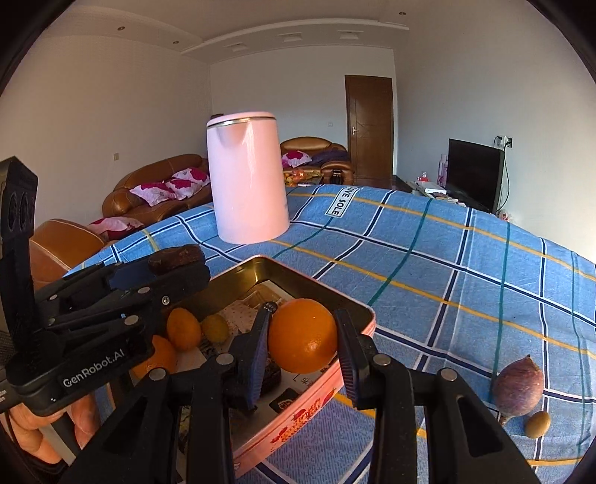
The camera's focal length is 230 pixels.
1. Distance from camera: which is greater, the point at (276,254) or the point at (249,260)? Answer in a sentence.
Checking the point at (276,254) against the point at (249,260), the farther from the camera turns out to be the point at (276,254).
2. Depth order question: does the point at (405,116) come after the point at (273,435) going away from the camera?
Yes
3. Is the point at (434,120) in excess of 800 mm from the lens?
Yes
4. Find out if the point at (162,99) is farther than 5200 mm from the camera
No
